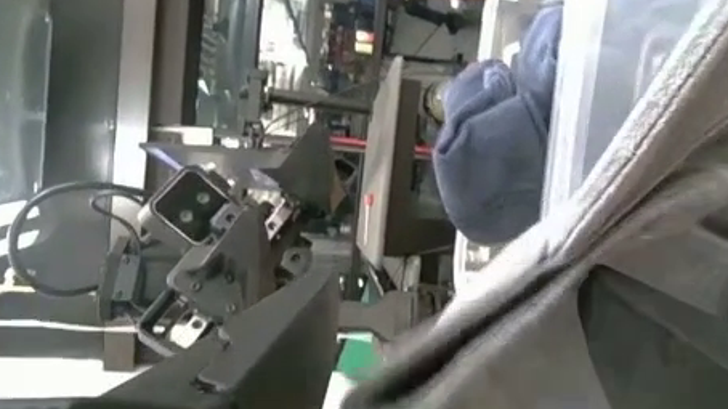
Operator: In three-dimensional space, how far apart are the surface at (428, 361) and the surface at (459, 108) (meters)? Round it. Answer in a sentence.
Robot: Taking depth into account, the surface at (428, 361) and the surface at (459, 108) are 0.2 m apart.
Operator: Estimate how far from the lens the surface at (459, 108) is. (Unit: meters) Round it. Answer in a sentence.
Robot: The estimated depth of the surface at (459, 108) from the camera is 0.3 m.
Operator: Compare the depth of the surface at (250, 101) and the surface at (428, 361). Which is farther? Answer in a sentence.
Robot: In terms of distance to the camera, between the surface at (250, 101) and the surface at (428, 361) the larger belongs to the surface at (250, 101).
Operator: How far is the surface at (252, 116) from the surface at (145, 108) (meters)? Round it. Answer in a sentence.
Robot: As the crow flies, the surface at (252, 116) to the surface at (145, 108) is 2.4 m.
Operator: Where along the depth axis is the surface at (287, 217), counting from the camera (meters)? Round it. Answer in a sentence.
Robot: The depth at the surface at (287, 217) is 0.3 m.
